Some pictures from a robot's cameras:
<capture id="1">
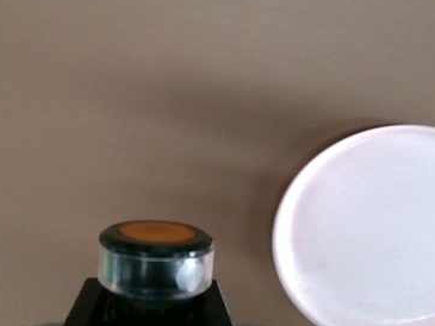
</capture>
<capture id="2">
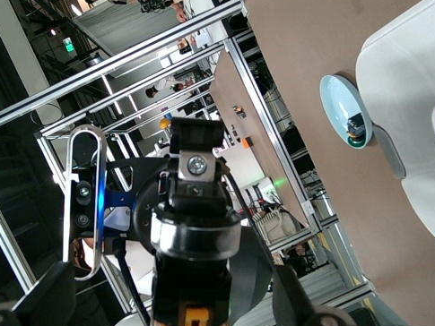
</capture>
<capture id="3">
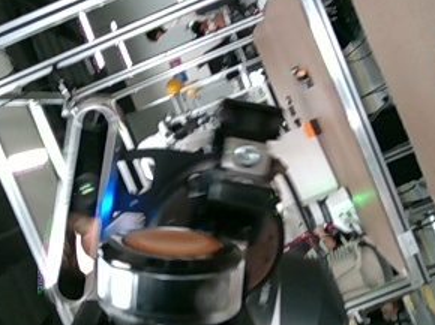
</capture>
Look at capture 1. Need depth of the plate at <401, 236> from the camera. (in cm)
Maybe 37.1 cm.
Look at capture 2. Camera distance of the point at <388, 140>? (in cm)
About 37.5 cm from the camera.
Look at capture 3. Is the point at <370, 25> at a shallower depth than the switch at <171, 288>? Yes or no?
No.
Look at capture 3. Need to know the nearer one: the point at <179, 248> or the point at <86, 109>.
The point at <179, 248> is closer.
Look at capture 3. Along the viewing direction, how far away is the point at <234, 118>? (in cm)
Looks like 30.2 cm.
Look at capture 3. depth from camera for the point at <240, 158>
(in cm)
Depth: 28.4 cm.
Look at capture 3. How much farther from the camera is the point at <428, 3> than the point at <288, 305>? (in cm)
62.0 cm more distance.
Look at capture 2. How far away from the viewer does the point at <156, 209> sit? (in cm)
14.4 cm.
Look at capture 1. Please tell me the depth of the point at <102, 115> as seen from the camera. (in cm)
Maybe 37.5 cm.
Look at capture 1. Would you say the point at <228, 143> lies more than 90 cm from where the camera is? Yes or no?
No.
